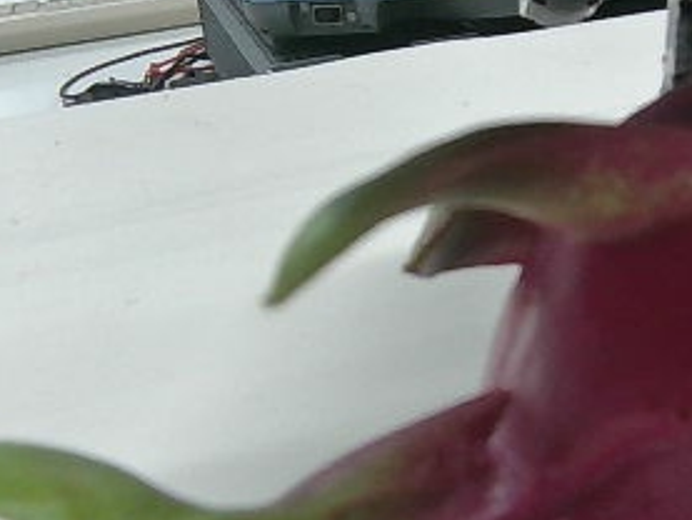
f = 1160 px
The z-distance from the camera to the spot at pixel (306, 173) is 38.4 centimeters.
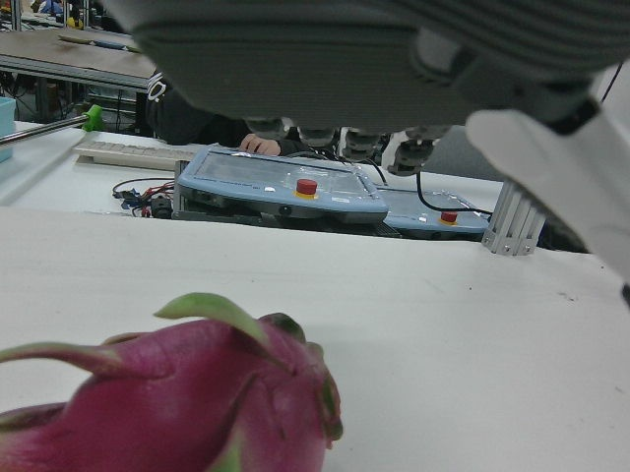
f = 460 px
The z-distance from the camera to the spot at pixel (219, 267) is 44.0 centimeters.
